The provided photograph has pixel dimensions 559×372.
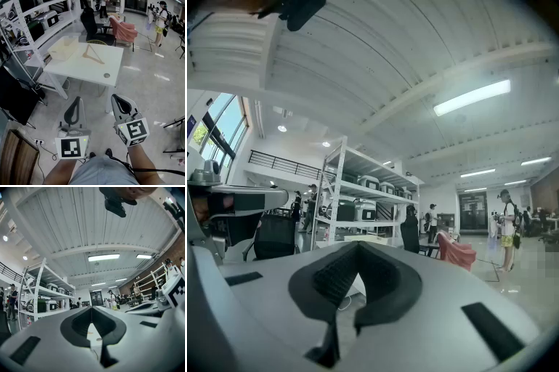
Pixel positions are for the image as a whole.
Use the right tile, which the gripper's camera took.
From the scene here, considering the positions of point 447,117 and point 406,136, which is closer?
point 447,117

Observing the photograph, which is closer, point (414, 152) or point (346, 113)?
point (346, 113)

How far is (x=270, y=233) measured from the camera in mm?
892

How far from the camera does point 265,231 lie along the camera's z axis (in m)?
0.861

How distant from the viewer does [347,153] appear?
1.291 meters

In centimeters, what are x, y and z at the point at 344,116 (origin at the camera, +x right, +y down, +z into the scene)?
(-52.0, -132.5, 183.8)

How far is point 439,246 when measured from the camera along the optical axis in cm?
157.6

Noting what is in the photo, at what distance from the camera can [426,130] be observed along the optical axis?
211.4 centimetres

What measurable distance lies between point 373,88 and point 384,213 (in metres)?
5.134

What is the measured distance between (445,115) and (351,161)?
1.909 metres

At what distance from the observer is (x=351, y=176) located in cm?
135.6

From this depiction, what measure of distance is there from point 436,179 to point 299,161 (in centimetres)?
728.0

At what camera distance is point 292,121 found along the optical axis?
4013 mm

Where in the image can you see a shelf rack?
(347, 191)

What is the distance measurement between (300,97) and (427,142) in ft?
9.198

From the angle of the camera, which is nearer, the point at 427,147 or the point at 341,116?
the point at 341,116

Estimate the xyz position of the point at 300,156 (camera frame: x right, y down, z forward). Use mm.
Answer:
(-4320, -1811, 5676)

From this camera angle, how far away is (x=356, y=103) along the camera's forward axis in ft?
5.169
